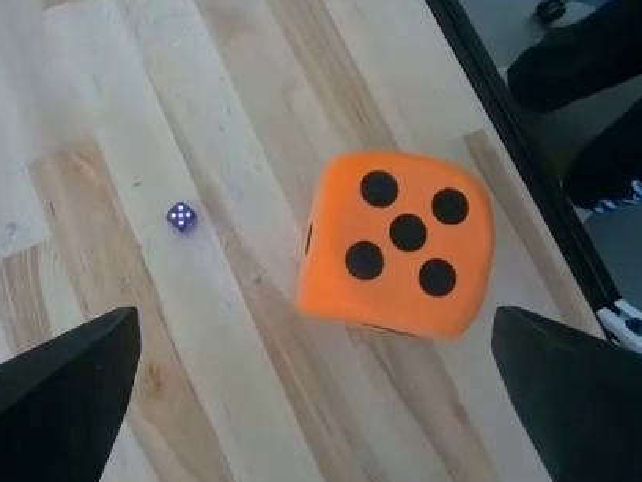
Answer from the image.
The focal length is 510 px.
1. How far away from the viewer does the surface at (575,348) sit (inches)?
3.4 inches
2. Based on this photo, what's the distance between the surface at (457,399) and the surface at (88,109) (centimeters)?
27.6 centimeters
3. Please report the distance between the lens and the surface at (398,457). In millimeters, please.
289 millimeters
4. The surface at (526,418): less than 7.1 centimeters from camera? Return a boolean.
false
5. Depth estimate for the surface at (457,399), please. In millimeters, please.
299 millimeters
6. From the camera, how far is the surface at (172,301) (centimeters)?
28.5 centimeters
